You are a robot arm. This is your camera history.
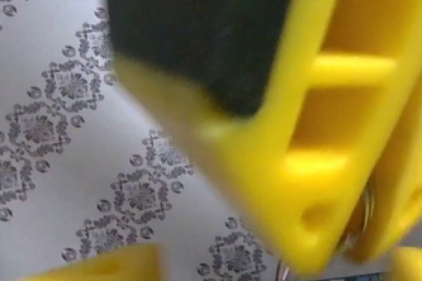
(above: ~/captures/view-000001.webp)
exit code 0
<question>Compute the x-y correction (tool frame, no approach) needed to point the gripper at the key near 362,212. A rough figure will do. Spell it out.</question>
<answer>Right one centimetre, then up three centimetres</answer>
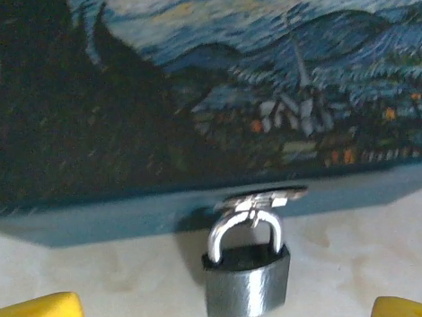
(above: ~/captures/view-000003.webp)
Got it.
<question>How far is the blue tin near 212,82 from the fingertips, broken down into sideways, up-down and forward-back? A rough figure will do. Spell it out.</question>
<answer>Left zero centimetres, then up six centimetres, then forward two centimetres</answer>
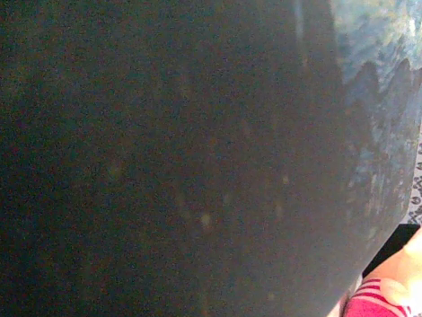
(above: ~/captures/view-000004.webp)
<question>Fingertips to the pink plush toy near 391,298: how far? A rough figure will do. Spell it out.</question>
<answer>Thirty-six centimetres</answer>
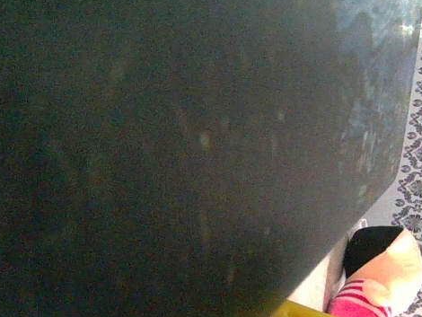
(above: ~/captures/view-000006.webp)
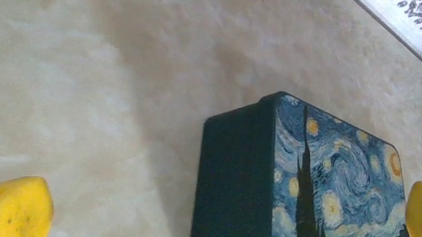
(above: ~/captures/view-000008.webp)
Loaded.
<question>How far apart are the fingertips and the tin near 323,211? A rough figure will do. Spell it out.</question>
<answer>Sixteen centimetres</answer>
